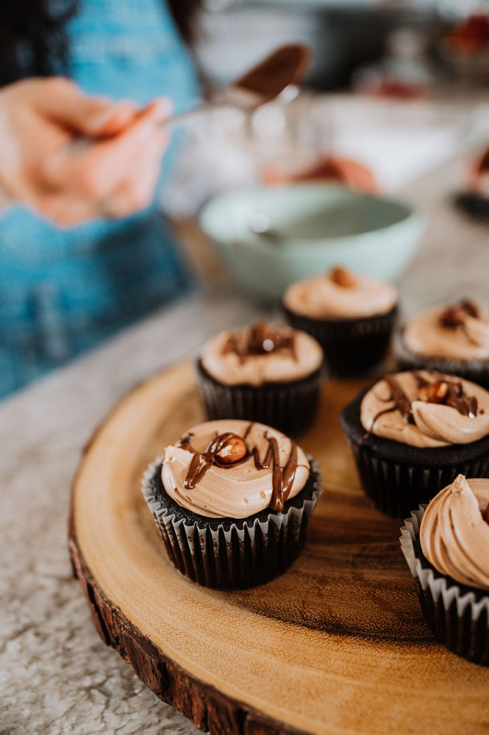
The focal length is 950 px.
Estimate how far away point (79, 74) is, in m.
0.634
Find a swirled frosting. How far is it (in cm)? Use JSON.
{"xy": [234, 478], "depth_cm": 40.5}
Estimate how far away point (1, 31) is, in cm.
58.2
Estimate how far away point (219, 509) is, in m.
0.403
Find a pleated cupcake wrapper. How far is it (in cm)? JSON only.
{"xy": [234, 542], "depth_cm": 40.4}
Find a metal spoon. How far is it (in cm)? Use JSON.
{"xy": [241, 90], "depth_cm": 55.5}
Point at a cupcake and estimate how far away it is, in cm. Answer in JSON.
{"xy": [231, 502], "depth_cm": 40.2}
